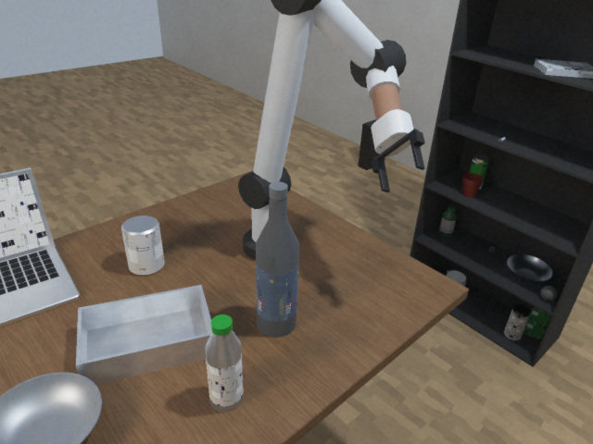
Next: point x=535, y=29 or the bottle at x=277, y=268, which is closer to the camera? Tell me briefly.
That would be the bottle at x=277, y=268.

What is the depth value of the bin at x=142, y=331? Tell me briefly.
Estimated at 0.912 m.

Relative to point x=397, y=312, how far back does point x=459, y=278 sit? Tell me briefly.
Depth difference is 1.193 m.

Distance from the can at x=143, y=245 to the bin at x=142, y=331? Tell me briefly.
That's roughly 0.185 m.

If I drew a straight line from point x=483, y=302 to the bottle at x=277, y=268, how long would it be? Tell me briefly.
~1.590 m

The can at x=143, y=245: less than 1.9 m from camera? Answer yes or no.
yes

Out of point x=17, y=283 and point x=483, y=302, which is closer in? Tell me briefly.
It looks like point x=17, y=283 is nearer.

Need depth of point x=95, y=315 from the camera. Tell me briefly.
About 0.901 m.

